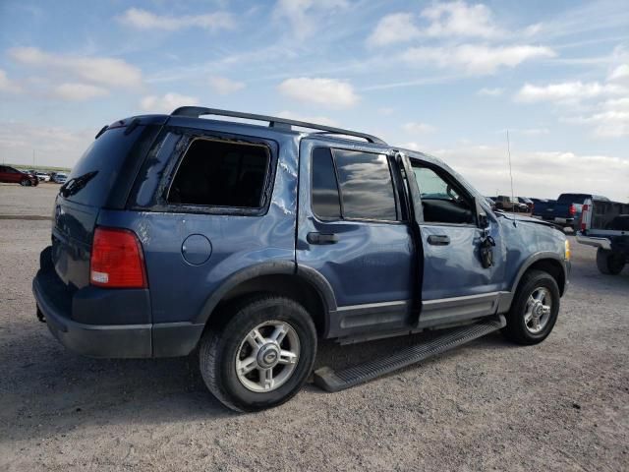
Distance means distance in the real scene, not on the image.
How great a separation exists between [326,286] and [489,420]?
1392 mm

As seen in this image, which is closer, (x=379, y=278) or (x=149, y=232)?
(x=149, y=232)

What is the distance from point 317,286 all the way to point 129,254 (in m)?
1.23

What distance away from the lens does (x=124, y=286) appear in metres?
2.53

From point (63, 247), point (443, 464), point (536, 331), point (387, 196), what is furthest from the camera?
point (536, 331)

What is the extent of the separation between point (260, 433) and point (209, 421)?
1.16 feet

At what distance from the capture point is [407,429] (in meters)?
2.85

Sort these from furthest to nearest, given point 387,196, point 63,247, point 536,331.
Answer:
point 536,331
point 387,196
point 63,247

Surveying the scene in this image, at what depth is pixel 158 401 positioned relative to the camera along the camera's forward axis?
10.2 feet

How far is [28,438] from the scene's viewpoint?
2.57 meters

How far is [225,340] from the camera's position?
2814mm

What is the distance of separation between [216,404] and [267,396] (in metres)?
0.37

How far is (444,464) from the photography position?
2506mm

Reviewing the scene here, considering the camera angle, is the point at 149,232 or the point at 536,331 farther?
the point at 536,331

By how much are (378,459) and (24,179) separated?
42916mm

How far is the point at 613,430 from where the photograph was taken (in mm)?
2941

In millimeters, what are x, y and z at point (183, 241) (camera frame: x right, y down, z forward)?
(-762, 31, 2637)

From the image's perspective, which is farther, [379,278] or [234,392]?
[379,278]

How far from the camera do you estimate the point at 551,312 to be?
15.2ft

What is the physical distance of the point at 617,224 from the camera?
8.98m

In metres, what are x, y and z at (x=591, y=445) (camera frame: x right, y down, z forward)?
(1.68, 1.27, 2.75)

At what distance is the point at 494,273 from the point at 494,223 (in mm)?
460

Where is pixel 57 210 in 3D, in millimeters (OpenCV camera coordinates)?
(-1876, -183, 3312)
